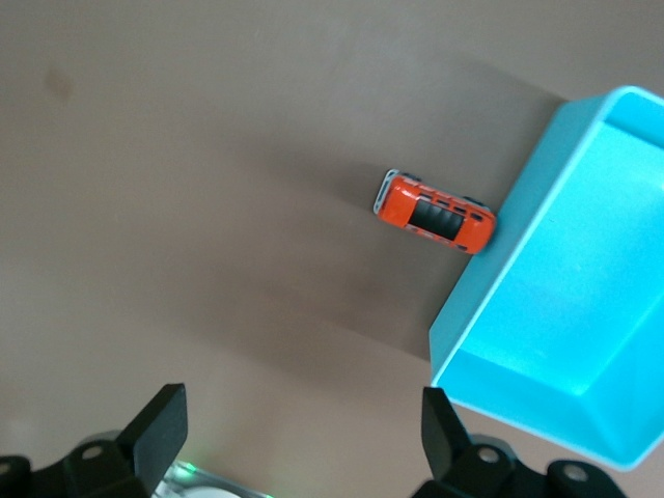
Query: What lateral offset separates the blue box at (547, 334) from the gripper's fingertips (centimeters)? Answer in JSON. Positive means right.
Result: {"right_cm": 27}
Query: How much farther forward along the gripper's pointing direction is the blue box at (547, 334) than the fingertips (centimeters)? Answer in JSON.
Result: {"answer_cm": 31}
